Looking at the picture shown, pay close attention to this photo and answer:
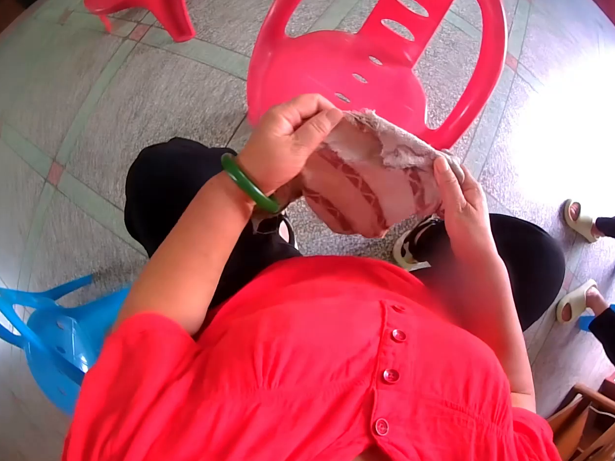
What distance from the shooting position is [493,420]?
0.165 meters

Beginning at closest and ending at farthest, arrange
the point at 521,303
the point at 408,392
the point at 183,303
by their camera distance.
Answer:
1. the point at 408,392
2. the point at 183,303
3. the point at 521,303

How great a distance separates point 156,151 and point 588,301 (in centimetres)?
136.2

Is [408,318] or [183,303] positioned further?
[183,303]

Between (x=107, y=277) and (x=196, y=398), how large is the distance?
2.633ft

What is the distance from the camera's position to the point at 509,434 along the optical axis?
0.155 m

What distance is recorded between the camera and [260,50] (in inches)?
21.29

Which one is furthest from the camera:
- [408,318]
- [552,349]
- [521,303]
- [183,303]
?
[552,349]

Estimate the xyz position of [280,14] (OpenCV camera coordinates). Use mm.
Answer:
(-55, -423, 476)

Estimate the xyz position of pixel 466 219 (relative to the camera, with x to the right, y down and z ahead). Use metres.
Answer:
(0.171, -0.013, 0.294)

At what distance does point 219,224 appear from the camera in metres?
0.282

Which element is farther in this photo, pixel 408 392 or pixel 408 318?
pixel 408 318

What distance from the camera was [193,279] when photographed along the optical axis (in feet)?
0.938

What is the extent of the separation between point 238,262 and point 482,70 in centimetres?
51.4

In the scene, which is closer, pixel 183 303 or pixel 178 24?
pixel 183 303

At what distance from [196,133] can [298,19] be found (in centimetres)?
49.1

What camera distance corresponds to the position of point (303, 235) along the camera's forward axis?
796mm

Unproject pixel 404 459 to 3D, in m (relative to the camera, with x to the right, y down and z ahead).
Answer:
(0.062, 0.145, 0.144)

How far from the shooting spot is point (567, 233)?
832mm

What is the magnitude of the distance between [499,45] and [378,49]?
269mm

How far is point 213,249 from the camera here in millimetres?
291

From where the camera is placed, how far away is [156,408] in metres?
0.150

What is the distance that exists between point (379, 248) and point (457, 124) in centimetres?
40.9
